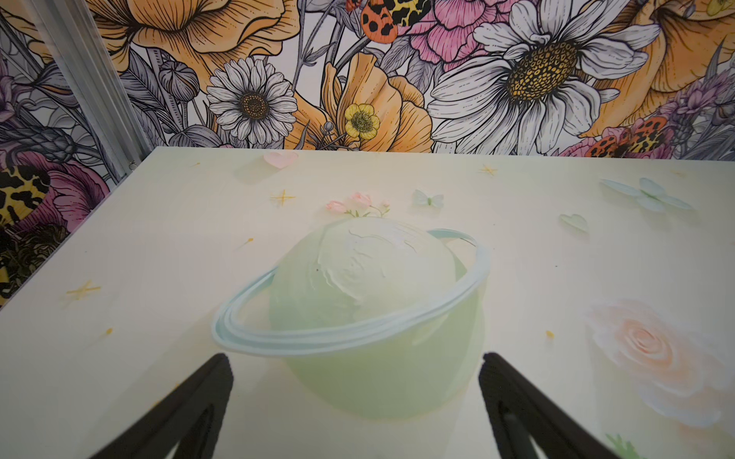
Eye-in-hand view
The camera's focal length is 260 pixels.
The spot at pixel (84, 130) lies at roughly 30 centimeters from the camera.
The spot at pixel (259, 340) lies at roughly 19 centimeters from the camera.
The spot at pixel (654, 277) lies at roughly 28 centimeters from the camera.
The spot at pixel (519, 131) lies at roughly 46 centimeters from the camera.
